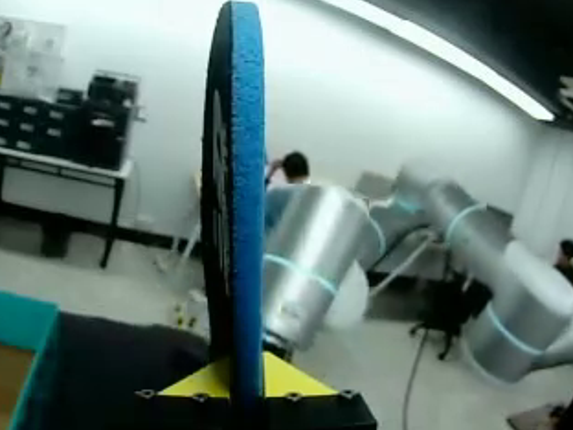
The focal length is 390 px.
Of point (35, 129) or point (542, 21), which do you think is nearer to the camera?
point (35, 129)

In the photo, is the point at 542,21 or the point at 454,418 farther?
the point at 542,21

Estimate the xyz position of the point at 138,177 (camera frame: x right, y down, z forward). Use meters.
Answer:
(-1.210, -0.309, 3.017)

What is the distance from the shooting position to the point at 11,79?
2169 millimetres

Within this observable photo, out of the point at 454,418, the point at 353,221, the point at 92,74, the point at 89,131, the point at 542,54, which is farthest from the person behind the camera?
the point at 542,54

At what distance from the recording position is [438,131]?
12.314 feet

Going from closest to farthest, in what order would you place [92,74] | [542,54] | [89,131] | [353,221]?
[353,221]
[89,131]
[92,74]
[542,54]

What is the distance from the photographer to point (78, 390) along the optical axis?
67.4 cm

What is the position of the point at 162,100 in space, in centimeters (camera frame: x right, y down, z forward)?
(-97.8, -91.8, 288.6)

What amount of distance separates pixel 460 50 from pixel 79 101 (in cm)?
316.2

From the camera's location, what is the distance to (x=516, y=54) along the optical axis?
3347 mm

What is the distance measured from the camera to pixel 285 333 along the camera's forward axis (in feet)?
1.28

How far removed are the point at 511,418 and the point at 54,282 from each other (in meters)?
2.61

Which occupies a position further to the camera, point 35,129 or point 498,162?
point 498,162

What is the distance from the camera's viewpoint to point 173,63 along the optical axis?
283.1 cm

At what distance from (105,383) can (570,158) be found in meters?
5.23

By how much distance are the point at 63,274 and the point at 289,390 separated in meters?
2.74

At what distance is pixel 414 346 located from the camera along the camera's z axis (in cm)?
294.9

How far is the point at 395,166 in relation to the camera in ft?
12.20

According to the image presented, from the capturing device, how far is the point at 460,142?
3.88 metres

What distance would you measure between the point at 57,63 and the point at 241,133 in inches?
119.48

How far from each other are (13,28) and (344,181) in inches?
128.07

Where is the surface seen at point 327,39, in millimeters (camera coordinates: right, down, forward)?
(387, -1537, 3164)
